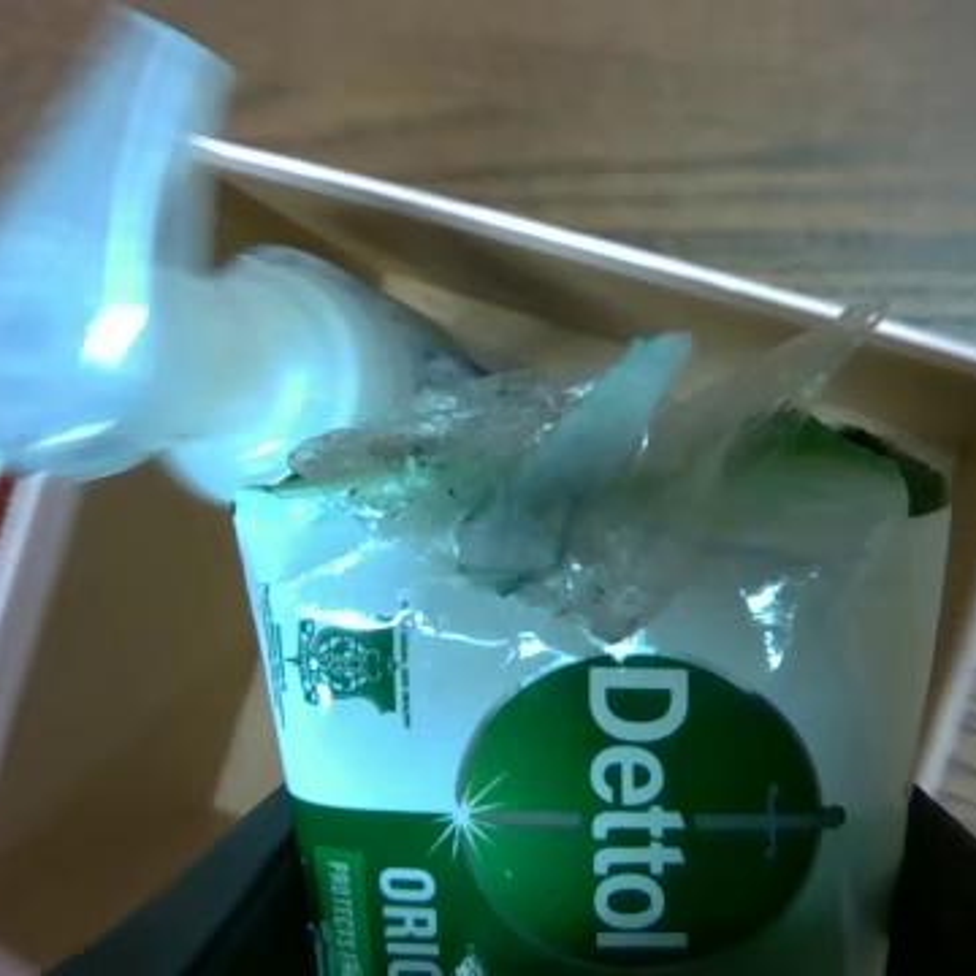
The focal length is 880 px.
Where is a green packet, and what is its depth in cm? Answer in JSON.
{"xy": [589, 809], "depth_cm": 6.7}
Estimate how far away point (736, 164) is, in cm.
25.2
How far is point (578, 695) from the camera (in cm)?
6.5
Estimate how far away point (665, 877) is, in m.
0.068
